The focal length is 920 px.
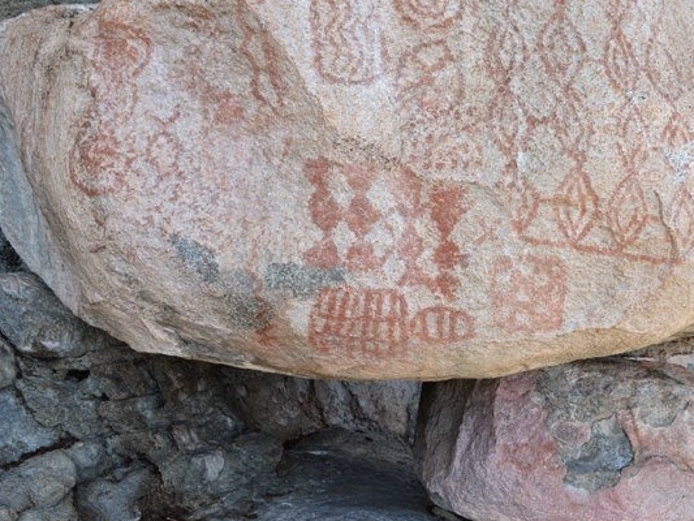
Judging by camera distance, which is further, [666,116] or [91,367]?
[91,367]

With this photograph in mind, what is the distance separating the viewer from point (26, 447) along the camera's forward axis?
227 centimetres

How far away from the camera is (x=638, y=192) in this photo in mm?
1875

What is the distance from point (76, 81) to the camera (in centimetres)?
190

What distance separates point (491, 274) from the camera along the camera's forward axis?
188cm

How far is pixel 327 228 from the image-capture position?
1885 mm

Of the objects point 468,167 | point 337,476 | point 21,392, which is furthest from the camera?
point 337,476

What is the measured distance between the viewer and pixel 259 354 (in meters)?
2.01

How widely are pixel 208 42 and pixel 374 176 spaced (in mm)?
439

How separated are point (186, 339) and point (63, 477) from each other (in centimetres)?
51

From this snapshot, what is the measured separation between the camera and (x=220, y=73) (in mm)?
1912

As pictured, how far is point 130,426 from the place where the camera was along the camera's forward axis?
8.15ft

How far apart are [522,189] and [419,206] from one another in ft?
0.70

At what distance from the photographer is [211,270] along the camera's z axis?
6.24 ft

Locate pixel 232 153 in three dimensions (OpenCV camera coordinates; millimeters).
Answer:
(-237, -223, 1918)

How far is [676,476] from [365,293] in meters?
0.99

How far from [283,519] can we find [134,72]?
1215 millimetres

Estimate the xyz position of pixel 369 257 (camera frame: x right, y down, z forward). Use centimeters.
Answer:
(5, -1, 188)

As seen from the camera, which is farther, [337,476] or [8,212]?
[337,476]

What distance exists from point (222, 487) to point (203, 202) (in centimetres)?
100

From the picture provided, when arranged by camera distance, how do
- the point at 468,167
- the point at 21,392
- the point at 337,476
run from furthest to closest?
the point at 337,476 → the point at 21,392 → the point at 468,167

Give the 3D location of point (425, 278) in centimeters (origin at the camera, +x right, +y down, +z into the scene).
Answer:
(16, 4, 188)
